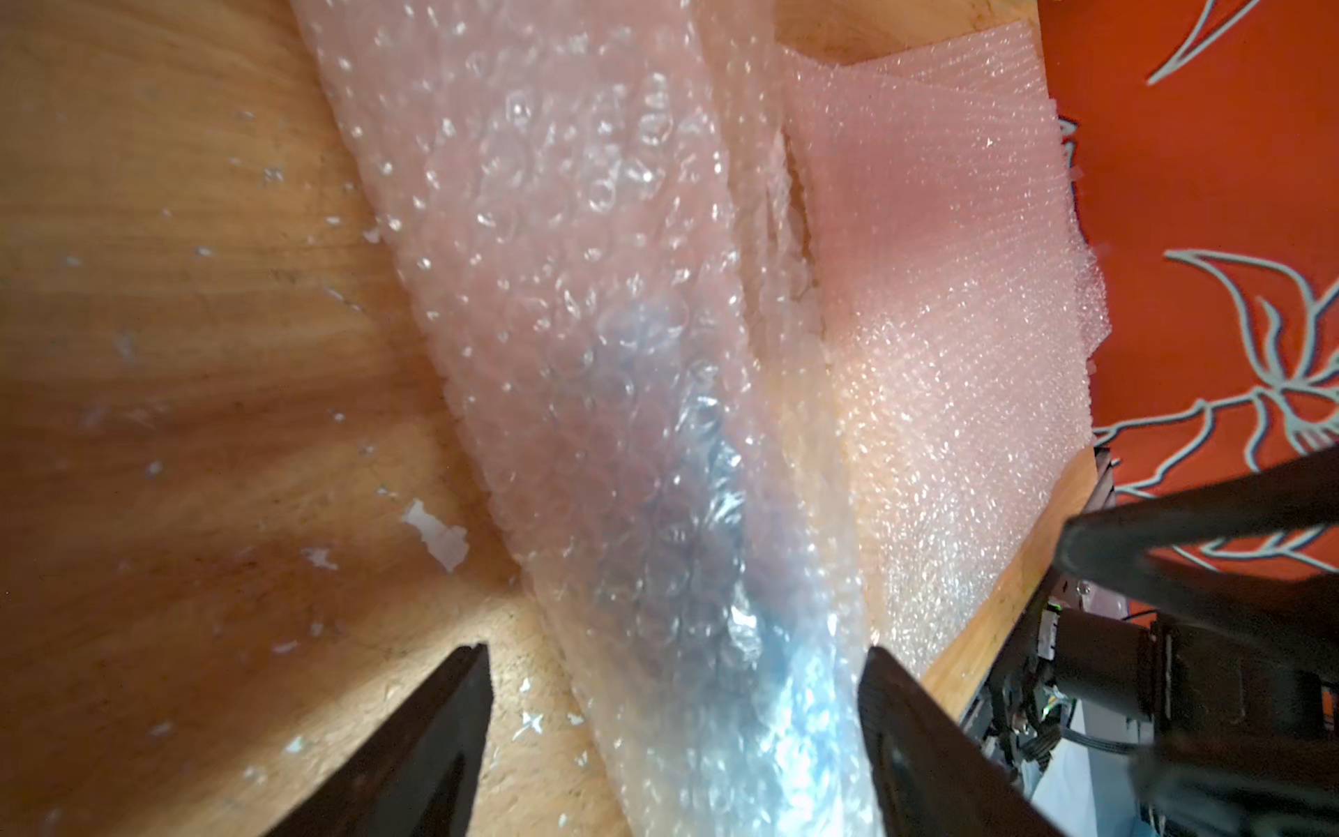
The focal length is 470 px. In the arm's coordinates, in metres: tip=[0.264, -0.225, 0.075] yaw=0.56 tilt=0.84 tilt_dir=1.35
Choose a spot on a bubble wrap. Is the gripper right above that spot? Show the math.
Bubble wrap: at (546, 137)
Spot straight below the gripper: (564, 603)
Error right in the picture ≈ -0.025 m
Error up in the picture ≈ 0.103 m
Picture right, in the arm's axes = (cos(yaw), sin(yaw)) = (cos(0.56), sin(0.56)) = (0.847, 0.531)
Picture up, in the arm's axes = (-sin(yaw), cos(yaw)) = (-0.531, 0.847)
Move = error right · picture right + error up · picture up = -0.025 · (0.847, 0.531) + 0.103 · (-0.531, 0.847) = (-0.076, 0.074) m
Goal = tip + move = (0.264, -0.225) + (-0.076, 0.074) = (0.188, -0.151) m
Length of the move = √((-0.076)² + 0.074²) = 0.106 m
Lined up (within 0.02 m)? 0.106 ≥ 0.02, so no
